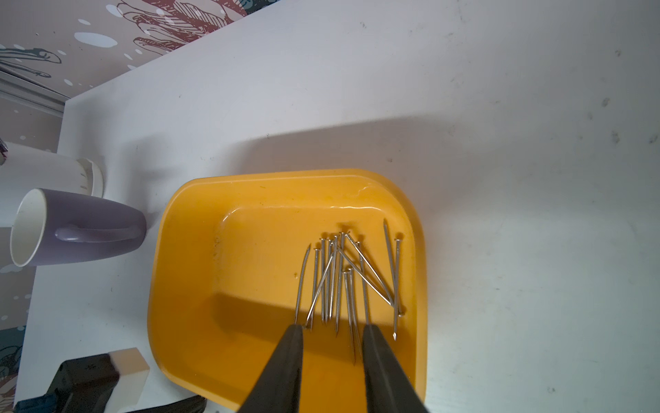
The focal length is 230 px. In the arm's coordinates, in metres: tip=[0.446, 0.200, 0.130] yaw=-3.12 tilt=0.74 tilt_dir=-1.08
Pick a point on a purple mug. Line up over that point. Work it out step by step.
Purple mug: at (67, 227)
Going straight down, the gripper lands at: (381, 293)
Error right in the picture ≈ -0.319 m
Error up in the picture ≈ 0.051 m
Picture right, in the arm's axes = (cos(yaw), sin(yaw)) = (cos(-3.12), sin(-3.12)) = (-1.000, -0.022)
Picture up, in the arm's axes = (-sin(yaw), cos(yaw)) = (0.022, -1.000)
Move = error right * picture right + error up * picture up = -0.319 * (-1.000, -0.022) + 0.051 * (0.022, -1.000) = (0.320, -0.044) m
Target = tip + move = (0.446, 0.200) + (0.320, -0.044) = (0.766, 0.156) m
Length of the move = sqrt(0.320^2 + (-0.044)^2) = 0.323 m
Already lined up (within 0.02 m)? 0.323 >= 0.02, so no
